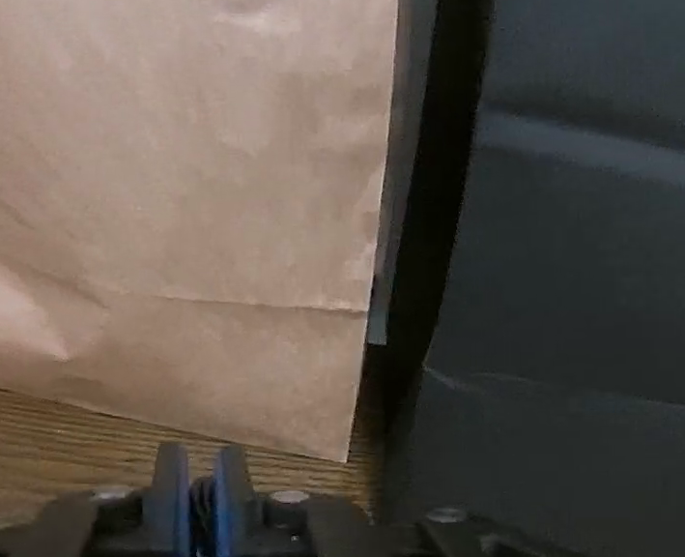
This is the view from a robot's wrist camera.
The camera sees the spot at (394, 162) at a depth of 215 mm.
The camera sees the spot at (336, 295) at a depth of 213 mm.
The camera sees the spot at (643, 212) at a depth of 157 mm.
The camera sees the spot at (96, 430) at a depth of 223 mm.
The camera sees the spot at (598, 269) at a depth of 163 mm.
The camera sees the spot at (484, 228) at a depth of 160 mm.
